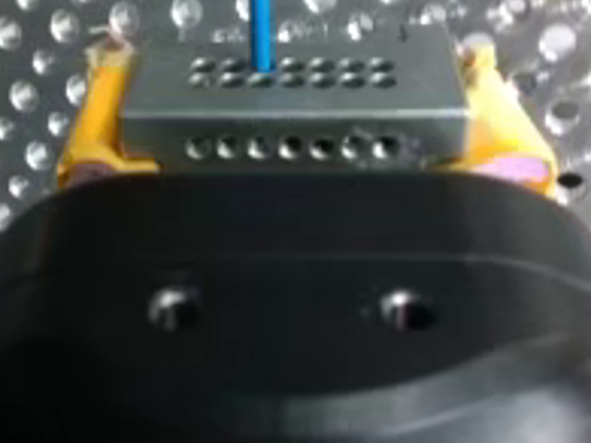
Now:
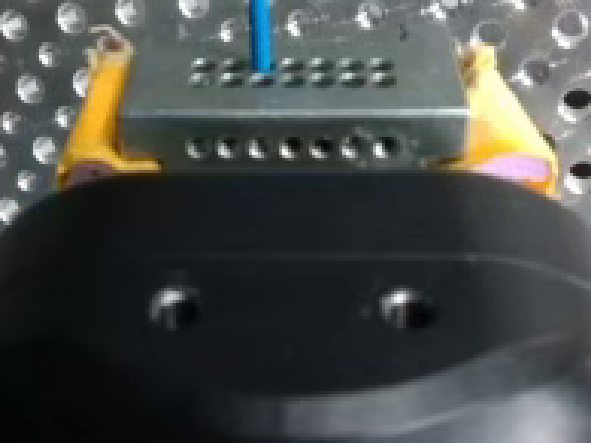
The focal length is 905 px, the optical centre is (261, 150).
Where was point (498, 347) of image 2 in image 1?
on the gripper
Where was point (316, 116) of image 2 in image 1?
moved
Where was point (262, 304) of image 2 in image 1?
on the gripper
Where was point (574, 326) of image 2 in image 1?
on the gripper
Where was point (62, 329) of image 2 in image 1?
on the gripper
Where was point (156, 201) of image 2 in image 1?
on the gripper
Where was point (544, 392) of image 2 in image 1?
on the gripper
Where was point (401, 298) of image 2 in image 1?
on the gripper
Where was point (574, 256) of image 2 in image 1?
on the gripper
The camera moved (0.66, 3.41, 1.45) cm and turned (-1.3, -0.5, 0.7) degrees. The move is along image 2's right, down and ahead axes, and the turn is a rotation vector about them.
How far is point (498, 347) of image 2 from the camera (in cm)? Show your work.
Match in image 1: it moves with the camera, so can't triangulate
Depth ≈ 6.3 cm
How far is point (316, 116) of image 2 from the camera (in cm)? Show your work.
Match in image 1: it moved, so can't triangulate
Depth ≈ 11.0 cm
